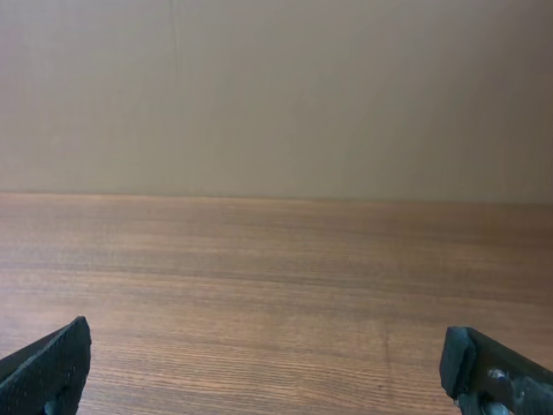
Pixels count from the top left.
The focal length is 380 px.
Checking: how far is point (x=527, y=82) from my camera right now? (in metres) The camera is 0.525 metres from point (x=527, y=82).
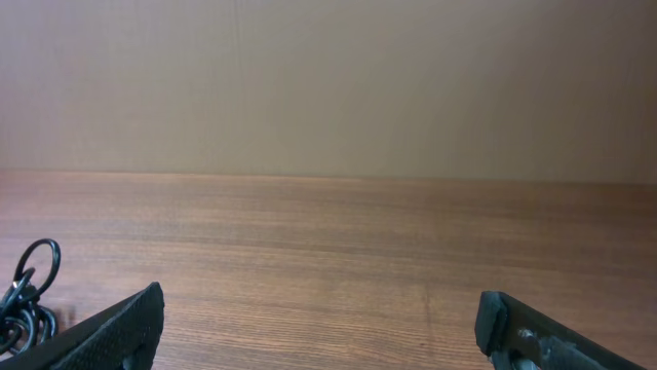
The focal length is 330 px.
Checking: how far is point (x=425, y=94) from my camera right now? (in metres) The camera is 0.556 metres from point (x=425, y=94).
